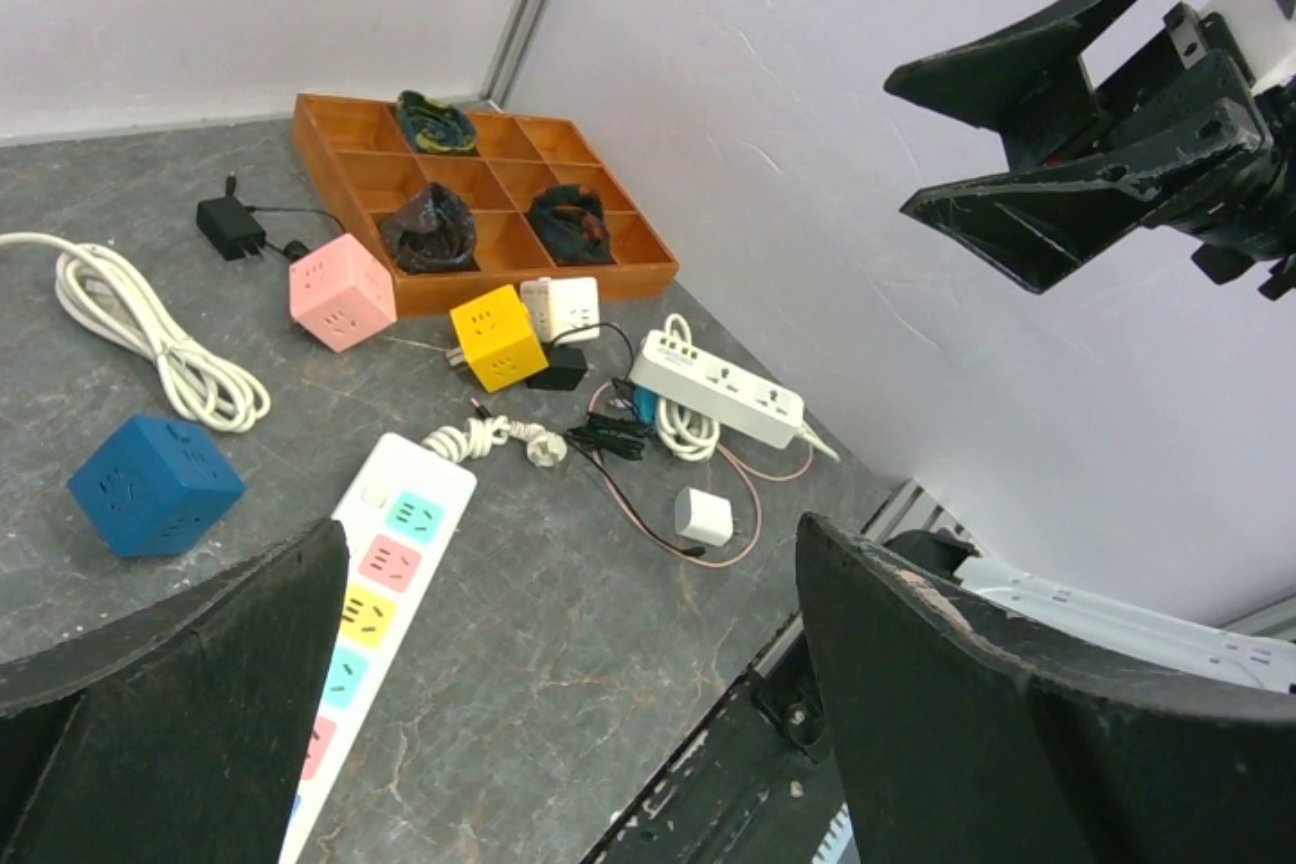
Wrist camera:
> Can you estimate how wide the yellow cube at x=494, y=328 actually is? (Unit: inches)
roughly 2.4 in
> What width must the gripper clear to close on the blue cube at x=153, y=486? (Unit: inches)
roughly 3.3 in
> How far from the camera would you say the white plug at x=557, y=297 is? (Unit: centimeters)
It's roughly 70.6 cm from the lens.
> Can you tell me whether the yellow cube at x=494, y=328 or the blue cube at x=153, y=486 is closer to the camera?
It looks like the blue cube is nearer.
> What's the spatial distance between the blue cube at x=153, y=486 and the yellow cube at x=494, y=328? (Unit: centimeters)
Roughly 29.4 cm in a straight line.
